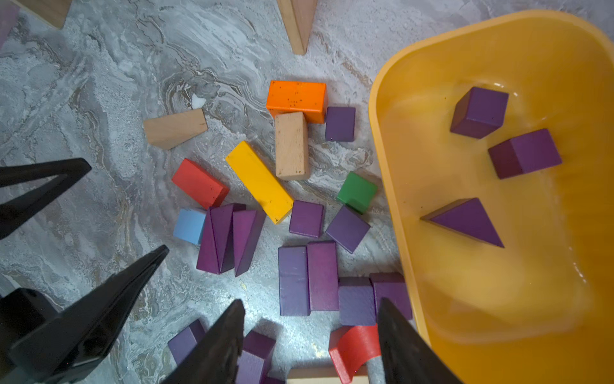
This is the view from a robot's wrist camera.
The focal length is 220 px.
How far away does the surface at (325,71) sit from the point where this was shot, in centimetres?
Somewhere near 25 centimetres.
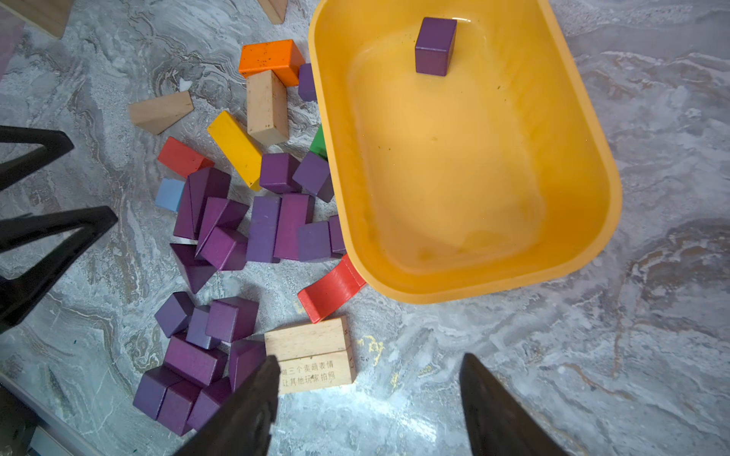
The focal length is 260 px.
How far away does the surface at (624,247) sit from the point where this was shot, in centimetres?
Somewhere near 19 centimetres.
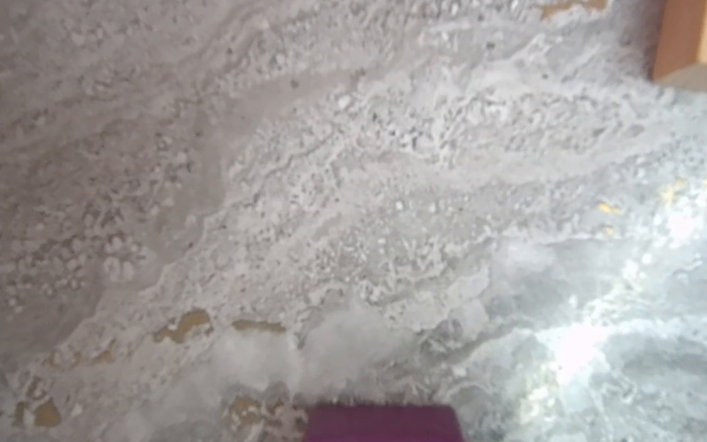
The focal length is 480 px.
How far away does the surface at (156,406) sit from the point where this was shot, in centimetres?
Somewhere near 10 centimetres.
